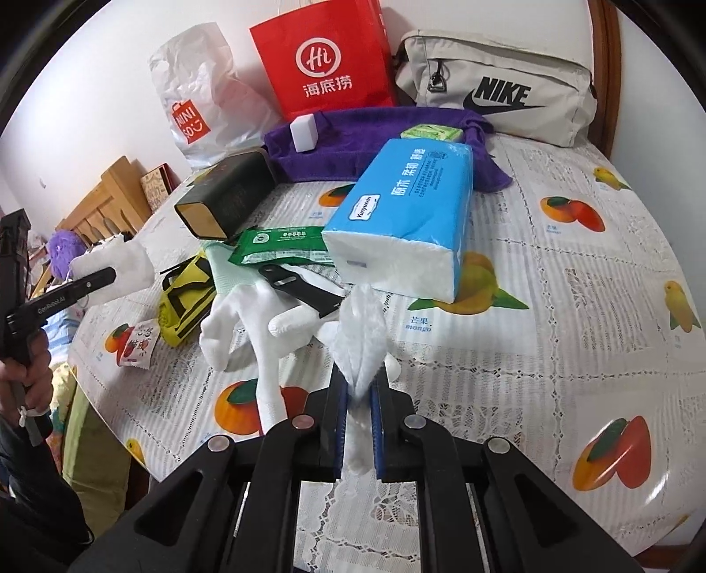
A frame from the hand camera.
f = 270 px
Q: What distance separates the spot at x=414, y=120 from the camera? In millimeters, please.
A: 380
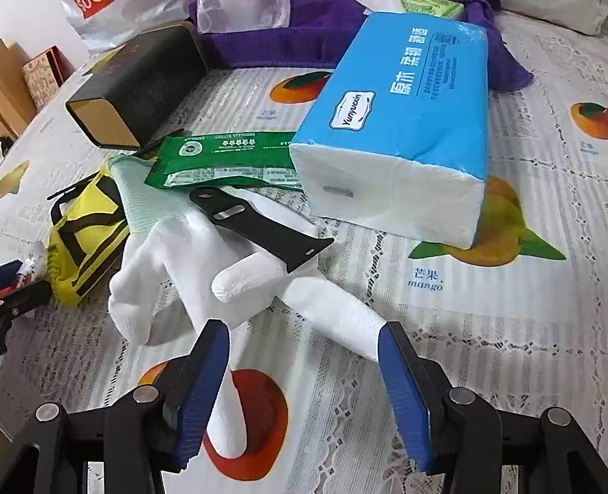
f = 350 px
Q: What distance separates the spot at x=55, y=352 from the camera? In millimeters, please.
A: 177
